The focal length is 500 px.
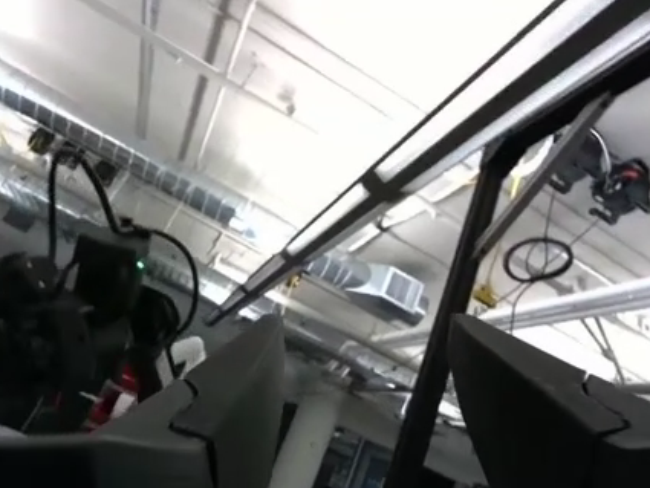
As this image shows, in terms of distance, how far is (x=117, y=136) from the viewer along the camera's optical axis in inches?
153.27

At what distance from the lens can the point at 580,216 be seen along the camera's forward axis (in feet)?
9.072

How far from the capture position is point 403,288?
401.4 centimetres

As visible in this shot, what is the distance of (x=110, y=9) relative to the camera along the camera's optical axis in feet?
9.545

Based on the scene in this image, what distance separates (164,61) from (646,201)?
2.914 meters

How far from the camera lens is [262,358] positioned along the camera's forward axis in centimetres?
8.2

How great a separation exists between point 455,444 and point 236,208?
343.2 centimetres

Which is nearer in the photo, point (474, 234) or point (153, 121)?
point (474, 234)

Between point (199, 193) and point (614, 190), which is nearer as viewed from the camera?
point (614, 190)

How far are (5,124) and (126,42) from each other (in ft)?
6.052

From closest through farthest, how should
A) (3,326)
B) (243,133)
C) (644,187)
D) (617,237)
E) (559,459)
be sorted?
(559,459), (3,326), (644,187), (617,237), (243,133)

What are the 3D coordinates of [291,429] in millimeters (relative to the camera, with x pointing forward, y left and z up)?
(5416, 373, -2045)

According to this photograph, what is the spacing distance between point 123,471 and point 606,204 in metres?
2.717

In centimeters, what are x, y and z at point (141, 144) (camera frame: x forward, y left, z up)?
(394.2, 145.9, 78.9)

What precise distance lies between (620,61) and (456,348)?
29.81 inches

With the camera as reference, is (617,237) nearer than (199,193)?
Yes

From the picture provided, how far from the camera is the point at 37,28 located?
352.7 centimetres

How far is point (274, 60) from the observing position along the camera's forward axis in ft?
9.489

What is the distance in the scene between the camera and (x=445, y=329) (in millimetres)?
775

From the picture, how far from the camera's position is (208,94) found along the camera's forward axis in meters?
3.389

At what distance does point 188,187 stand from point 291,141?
1.033 meters

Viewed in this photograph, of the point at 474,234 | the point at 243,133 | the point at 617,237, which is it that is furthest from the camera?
the point at 243,133

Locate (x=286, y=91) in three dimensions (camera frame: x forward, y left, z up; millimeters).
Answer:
(3054, 235, 936)
